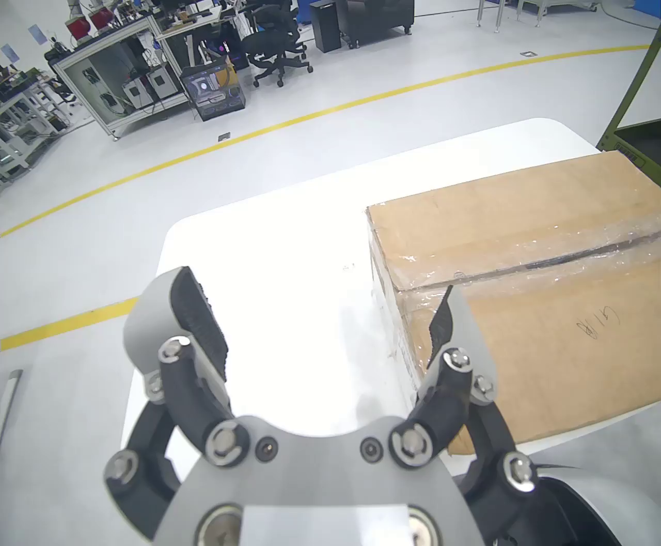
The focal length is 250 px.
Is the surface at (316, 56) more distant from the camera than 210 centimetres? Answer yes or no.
Yes.
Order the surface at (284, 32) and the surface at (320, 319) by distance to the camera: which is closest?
The surface at (320, 319).
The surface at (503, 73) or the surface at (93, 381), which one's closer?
The surface at (93, 381).
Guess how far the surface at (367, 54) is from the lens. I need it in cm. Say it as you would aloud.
Two hundred sixty-eight centimetres.
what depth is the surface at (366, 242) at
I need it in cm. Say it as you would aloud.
Forty-seven centimetres.
